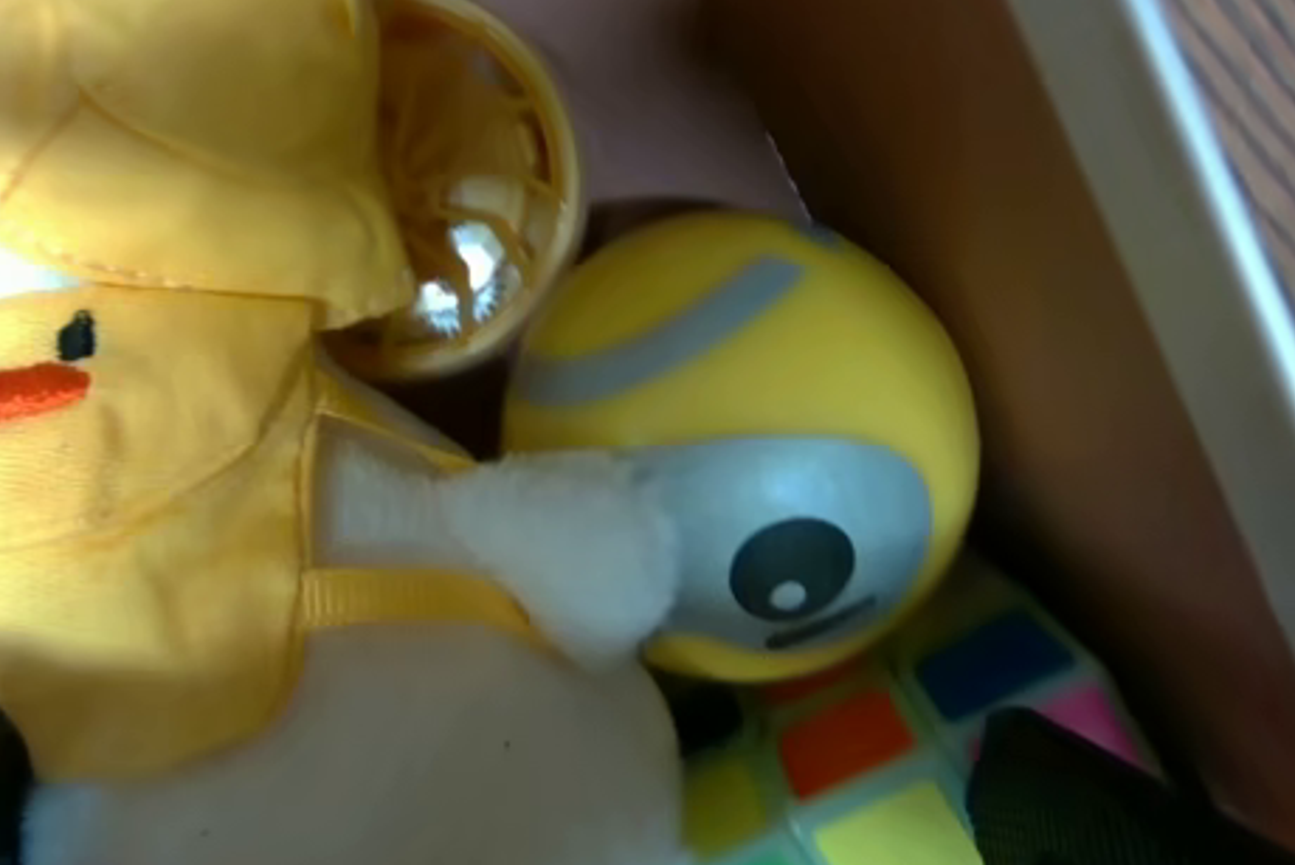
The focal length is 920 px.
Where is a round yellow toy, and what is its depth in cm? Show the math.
Position in the image: (738, 353)
Endpoints: (623, 240), (886, 626)
Size in pixels = √((886 − 623)² + (626 − 240)²) = 467 px
Physical size ≈ 5.5 cm
Distance from the camera = focal length × physical size / size in pixels = 920 × 5.5 / 467 = 10.8 cm
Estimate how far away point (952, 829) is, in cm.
9.9
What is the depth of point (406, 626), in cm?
8.5
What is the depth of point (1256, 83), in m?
0.135
